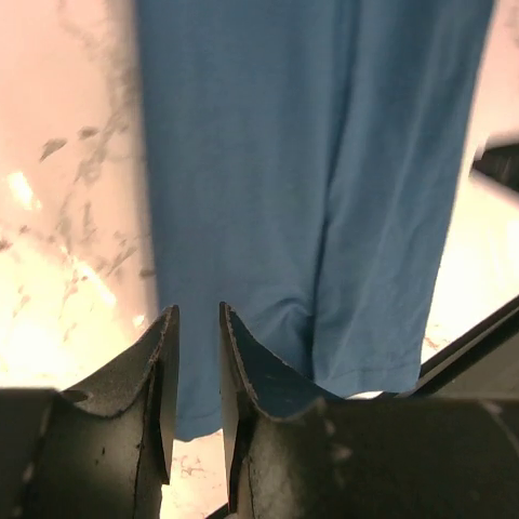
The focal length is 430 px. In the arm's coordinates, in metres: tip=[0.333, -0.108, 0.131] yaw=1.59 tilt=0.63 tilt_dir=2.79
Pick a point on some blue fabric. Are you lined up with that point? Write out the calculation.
Blue fabric: at (307, 119)
Where the gripper would land if lowered vertically: (150, 236)
Gap right in the image: about 0.096 m
Gap up in the image: about 0.068 m
Image right, in the arm's axes = (cos(yaw), sin(yaw)) = (cos(1.59), sin(1.59)) = (-0.019, 1.000)
Image up, in the arm's axes = (-sin(yaw), cos(yaw)) = (-1.000, -0.019)
Move = gap right * image right + gap up * image up = 0.096 * (-0.019, 1.000) + 0.068 * (-1.000, -0.019) = (-0.070, 0.095) m
New position = tip + move = (0.333, -0.108) + (-0.070, 0.095) = (0.263, -0.013) m
Distance to move = sqrt((-0.070)^2 + 0.095^2) = 0.118 m
Lined up (within 0.02 m)? 0.118 >= 0.02, so no
